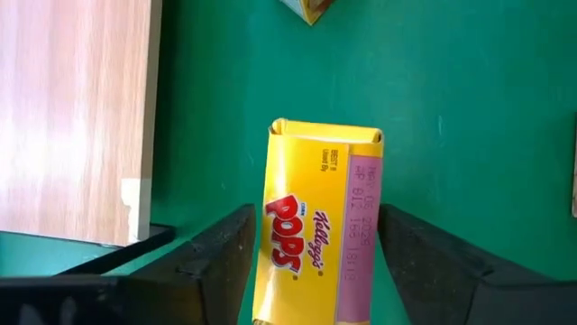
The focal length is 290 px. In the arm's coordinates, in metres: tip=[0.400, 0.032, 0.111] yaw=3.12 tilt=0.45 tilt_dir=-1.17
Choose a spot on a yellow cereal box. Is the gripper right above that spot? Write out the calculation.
Yellow cereal box: at (317, 225)
Spot straight below the gripper: (318, 216)
Gap right in the image: about 0.001 m
Gap up in the image: about -0.001 m
Image right, in the arm's axes = (cos(yaw), sin(yaw)) = (cos(3.12), sin(3.12)) = (-1.000, 0.022)
Image up, in the arm's axes = (-sin(yaw), cos(yaw)) = (-0.022, -1.000)
Move = gap right * image right + gap up * image up = 0.001 * (-1.000, 0.022) + (-0.001) * (-0.022, -1.000) = (-0.001, 0.001) m
Goal = tip + move = (0.400, 0.032) + (-0.001, 0.001) = (0.399, 0.033) m
Distance to move = sqrt((-0.001)^2 + 0.001^2) = 0.001 m
Lined up (within 0.02 m)? 0.001 < 0.02, so yes
